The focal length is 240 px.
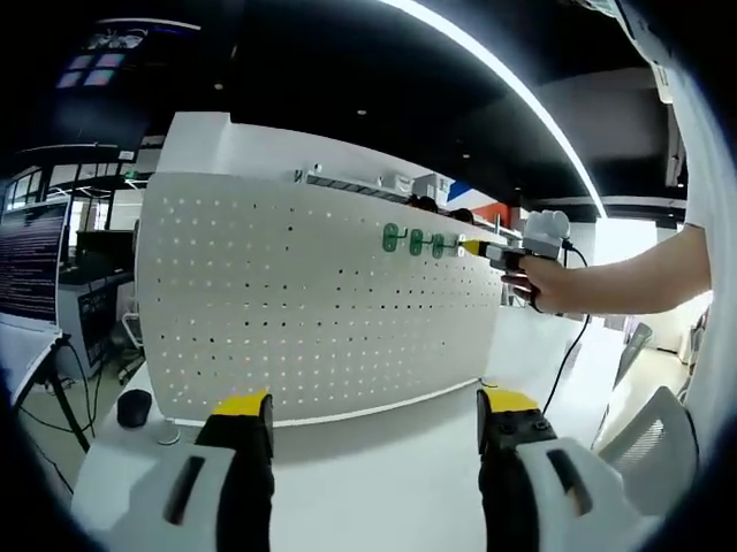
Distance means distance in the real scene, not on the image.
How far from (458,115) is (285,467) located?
3146mm

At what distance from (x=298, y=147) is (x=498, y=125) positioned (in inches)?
97.49

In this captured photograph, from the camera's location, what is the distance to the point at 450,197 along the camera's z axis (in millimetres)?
3823

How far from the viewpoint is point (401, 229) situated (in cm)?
38.3

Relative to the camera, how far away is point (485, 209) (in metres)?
4.195

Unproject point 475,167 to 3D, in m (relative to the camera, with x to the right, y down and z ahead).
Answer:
(1.584, -1.757, 3.227)

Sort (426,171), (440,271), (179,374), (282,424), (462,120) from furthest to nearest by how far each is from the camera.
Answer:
1. (426,171)
2. (462,120)
3. (440,271)
4. (282,424)
5. (179,374)

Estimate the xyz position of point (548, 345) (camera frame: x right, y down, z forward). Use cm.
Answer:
(78.1, 28.6, 84.3)

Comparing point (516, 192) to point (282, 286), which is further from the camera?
point (516, 192)

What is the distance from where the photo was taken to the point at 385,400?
418 millimetres

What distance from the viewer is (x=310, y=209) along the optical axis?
312 millimetres

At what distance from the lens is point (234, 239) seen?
0.886ft

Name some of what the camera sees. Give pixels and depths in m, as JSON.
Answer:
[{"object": "white dotted pegboard", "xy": [288, 311], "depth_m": 0.316}]

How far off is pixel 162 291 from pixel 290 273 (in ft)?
0.604

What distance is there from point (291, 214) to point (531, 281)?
14.21 inches

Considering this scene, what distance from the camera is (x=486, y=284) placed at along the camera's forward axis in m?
0.513

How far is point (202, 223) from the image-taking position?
24.6 centimetres

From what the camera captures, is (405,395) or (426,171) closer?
(405,395)
